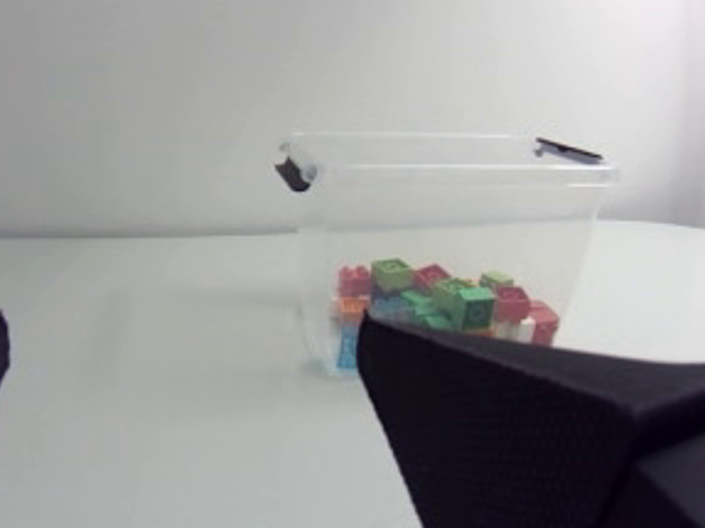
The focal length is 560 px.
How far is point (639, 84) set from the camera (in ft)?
3.182

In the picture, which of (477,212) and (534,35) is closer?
(477,212)

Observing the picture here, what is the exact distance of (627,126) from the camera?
0.988m

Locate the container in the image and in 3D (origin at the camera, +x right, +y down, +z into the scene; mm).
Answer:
(573, 190), at (187, -53, 436)

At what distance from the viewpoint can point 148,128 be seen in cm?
71.6

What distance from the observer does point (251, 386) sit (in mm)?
433

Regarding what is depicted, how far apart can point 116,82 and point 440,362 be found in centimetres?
72.9

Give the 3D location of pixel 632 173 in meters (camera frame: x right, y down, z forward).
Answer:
(0.584, -0.155, 1.029)

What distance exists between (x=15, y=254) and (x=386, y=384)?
2.271 ft

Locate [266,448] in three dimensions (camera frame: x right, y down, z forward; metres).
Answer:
(-0.052, 0.126, 0.363)

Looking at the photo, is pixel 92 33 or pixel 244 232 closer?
pixel 92 33

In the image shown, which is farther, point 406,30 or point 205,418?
point 406,30

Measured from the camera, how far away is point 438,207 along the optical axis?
1.352 feet

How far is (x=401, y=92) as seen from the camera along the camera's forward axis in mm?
815

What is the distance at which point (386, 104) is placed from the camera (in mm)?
815

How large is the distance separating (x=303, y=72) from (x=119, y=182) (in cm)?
30.9

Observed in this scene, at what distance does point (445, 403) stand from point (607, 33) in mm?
1045

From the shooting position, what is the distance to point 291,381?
0.444 m
